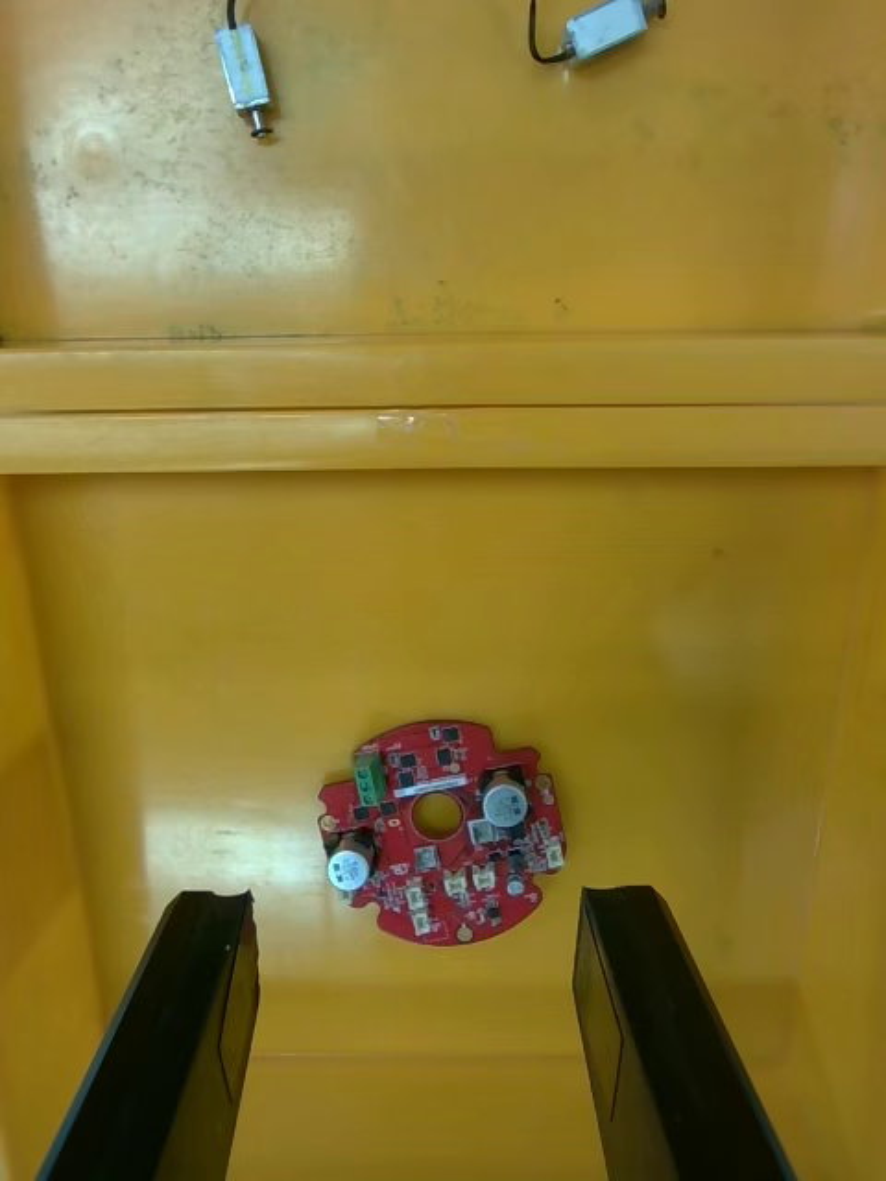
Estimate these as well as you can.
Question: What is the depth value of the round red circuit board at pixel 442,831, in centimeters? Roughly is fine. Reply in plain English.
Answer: The camera sees the round red circuit board at pixel 442,831 at a depth of 28 cm.

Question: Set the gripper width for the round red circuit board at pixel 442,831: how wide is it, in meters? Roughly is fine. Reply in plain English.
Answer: The width of the round red circuit board at pixel 442,831 is 0.09 m.

